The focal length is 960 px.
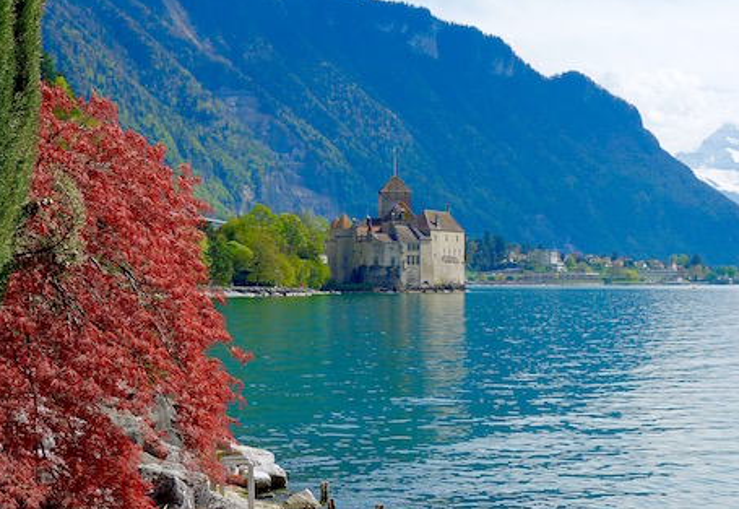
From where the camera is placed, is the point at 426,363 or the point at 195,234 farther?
the point at 426,363

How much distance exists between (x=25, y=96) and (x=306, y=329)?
6261cm

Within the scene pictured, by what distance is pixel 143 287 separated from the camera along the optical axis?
10.3 metres

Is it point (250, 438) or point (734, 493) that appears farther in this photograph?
point (250, 438)

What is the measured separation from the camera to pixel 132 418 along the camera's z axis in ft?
40.8

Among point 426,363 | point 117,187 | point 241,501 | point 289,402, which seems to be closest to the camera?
point 117,187

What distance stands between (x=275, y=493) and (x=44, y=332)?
12402 mm

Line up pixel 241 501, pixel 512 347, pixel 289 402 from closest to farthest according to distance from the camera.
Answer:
pixel 241 501
pixel 289 402
pixel 512 347

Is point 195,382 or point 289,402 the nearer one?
point 195,382

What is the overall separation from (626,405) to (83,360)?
93.6 feet

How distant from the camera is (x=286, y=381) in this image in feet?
134

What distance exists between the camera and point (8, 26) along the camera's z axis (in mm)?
7202

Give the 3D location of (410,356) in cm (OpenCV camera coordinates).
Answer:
(224, 563, 5248)

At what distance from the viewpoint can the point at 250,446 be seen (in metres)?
26.3

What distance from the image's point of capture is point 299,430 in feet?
97.4

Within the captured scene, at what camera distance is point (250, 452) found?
23.4 meters

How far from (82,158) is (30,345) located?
2074 mm

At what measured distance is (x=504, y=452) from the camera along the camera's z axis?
85.3ft

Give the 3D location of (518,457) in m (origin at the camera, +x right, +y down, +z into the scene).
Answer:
(3.99, 5.42, 25.31)

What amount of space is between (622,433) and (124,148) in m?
22.2

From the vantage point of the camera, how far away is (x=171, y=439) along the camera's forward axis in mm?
17862

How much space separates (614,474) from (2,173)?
63.2 feet

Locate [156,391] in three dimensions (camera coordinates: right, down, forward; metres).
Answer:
(-2.33, 1.50, 10.58)
